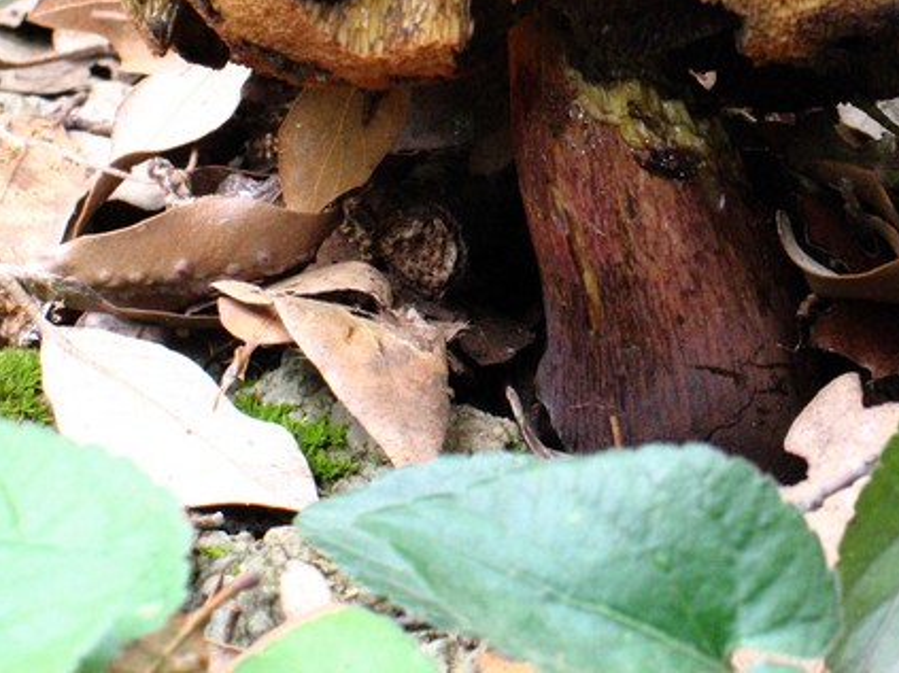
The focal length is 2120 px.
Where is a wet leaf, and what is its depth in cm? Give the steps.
Position in the image: (168, 421)
Endpoints: (41, 349), (311, 502)
Size in pixels = √((311 - 41)² + (502 - 349)²) = 310 px
Physical size ≈ 3.8 cm
Distance = focal length · physical size / size in pixels = 2120 · 3.8 / 310 = 26.0 cm
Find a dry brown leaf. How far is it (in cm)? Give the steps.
Position in the image: (188, 251)
Endpoints: (41, 274), (332, 226)
Size in pixels = √((332 - 41)² + (274 - 226)²) = 295 px
Physical size ≈ 4.1 cm
Distance = focal length · physical size / size in pixels = 2120 · 4.1 / 295 = 29.5 cm
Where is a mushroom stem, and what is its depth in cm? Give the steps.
Position in the image: (649, 264)
Endpoints: (538, 13), (768, 468)
Size in pixels = √((768 - 538)² + (468 - 13)²) = 510 px
Physical size ≈ 6.5 cm
Distance = focal length · physical size / size in pixels = 2120 · 6.5 / 510 = 27.0 cm
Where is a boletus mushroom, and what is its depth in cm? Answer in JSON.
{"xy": [613, 1], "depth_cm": 24.2}
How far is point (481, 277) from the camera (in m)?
0.309
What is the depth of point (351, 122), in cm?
29.9
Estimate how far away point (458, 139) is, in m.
0.312
